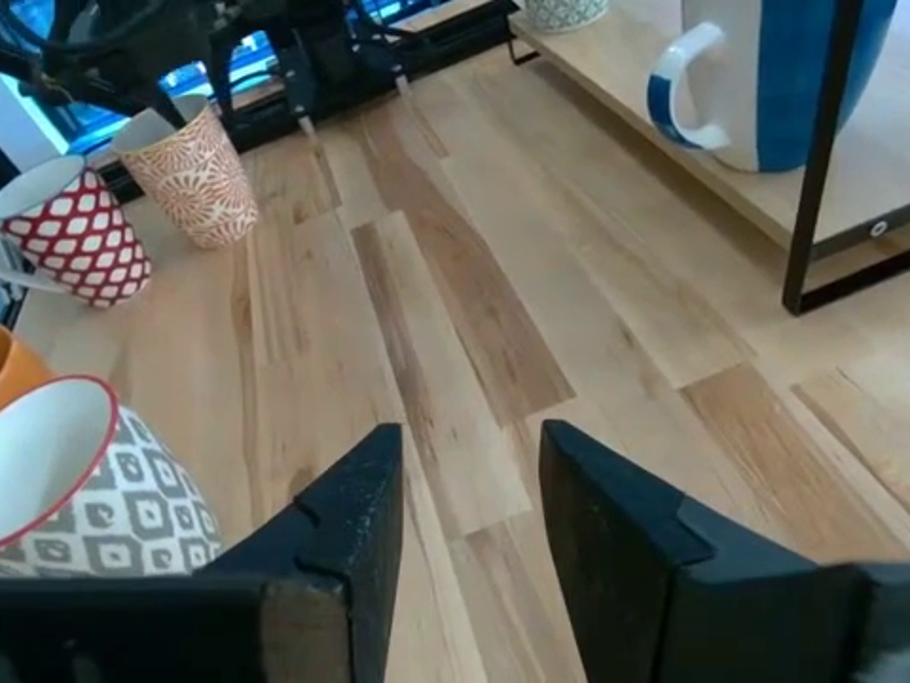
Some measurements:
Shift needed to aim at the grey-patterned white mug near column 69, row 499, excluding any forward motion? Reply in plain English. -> Move 14.1 cm left and 8.1 cm down.
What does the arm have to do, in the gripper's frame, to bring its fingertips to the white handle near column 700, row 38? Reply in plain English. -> It's 11.6 cm right, 8.7 cm up and 20.6 cm forward.
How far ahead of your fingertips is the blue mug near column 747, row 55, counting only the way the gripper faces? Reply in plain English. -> 20.0 cm forward.
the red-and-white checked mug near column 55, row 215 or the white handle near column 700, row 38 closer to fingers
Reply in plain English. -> The answer is the white handle.
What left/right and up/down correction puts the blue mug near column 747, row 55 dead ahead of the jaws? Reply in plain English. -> Correction is 13.5 cm right and 7.9 cm up.
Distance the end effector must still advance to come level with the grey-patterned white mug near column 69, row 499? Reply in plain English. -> About 9.8 cm.
